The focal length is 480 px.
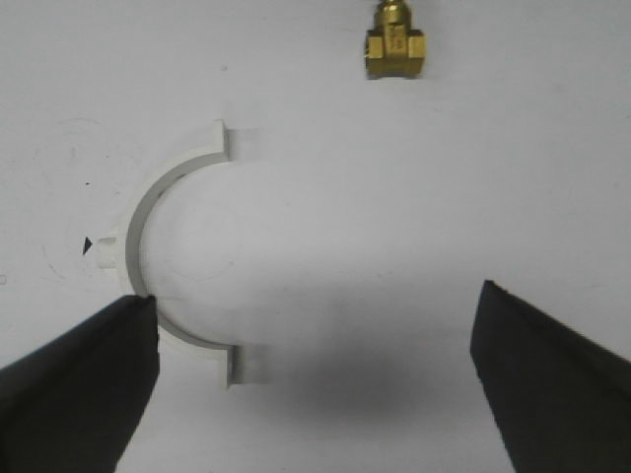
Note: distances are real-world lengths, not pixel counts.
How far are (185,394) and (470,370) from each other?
0.162m

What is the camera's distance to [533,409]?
8.8 cm

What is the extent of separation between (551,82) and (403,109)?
3.81 inches

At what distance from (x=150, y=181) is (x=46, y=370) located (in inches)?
8.52

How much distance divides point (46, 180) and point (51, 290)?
0.216ft

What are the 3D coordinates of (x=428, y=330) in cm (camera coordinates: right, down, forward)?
(6.5, 6.7, 28.2)

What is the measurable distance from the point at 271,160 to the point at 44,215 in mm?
138

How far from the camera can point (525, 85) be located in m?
0.310

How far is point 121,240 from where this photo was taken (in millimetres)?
270

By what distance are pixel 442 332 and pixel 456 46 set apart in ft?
0.594

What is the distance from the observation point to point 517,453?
0.092m

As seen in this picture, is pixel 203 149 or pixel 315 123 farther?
pixel 315 123

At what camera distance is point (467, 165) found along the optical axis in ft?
0.983

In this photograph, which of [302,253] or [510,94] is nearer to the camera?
[302,253]

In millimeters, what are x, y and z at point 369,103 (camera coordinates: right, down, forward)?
(33, -70, 306)

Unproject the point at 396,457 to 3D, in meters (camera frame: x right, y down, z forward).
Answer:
(0.045, 0.134, 0.270)

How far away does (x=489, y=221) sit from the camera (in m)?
0.293

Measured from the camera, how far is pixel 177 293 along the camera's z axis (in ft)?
0.930

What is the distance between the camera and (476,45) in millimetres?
315

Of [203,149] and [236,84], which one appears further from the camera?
[236,84]

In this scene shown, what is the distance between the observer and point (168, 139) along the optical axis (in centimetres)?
30.0
